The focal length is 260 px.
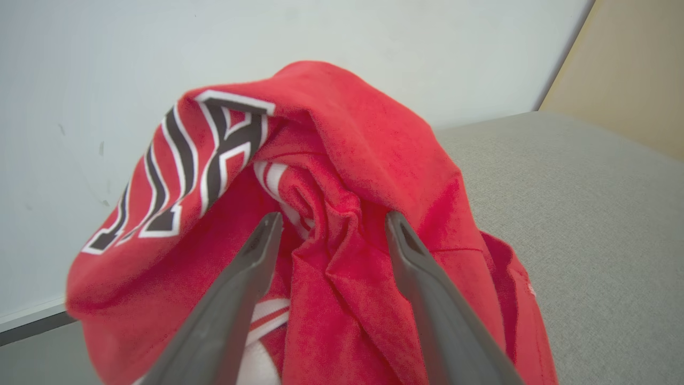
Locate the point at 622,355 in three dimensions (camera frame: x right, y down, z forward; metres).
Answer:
(0.210, 0.122, 0.178)

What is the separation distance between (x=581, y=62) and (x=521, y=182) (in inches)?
26.13

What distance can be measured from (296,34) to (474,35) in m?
0.402

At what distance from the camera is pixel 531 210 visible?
27.5cm

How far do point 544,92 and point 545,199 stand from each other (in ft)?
2.533

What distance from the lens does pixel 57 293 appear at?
43.8cm

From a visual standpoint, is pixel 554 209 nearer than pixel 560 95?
Yes

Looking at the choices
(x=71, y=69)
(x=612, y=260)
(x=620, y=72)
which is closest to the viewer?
(x=612, y=260)

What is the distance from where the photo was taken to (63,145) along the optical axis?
1.076 feet

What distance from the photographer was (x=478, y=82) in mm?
651

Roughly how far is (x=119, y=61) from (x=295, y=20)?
23.5cm

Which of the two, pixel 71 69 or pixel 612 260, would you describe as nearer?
pixel 612 260

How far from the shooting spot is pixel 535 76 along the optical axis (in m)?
0.761

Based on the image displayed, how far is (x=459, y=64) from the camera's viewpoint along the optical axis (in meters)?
0.579

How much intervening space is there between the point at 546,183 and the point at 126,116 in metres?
0.554

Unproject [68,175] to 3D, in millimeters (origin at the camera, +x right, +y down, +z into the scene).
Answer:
(-382, -23, 351)

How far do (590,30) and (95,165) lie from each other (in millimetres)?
1102

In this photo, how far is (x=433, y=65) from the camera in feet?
1.791

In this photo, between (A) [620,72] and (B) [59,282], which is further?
(A) [620,72]

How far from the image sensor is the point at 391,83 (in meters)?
0.524

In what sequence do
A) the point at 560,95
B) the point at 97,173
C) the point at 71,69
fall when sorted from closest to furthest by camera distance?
the point at 71,69
the point at 97,173
the point at 560,95

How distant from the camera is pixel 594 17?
618 mm

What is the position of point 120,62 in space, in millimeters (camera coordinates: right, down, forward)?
(-270, -159, 310)
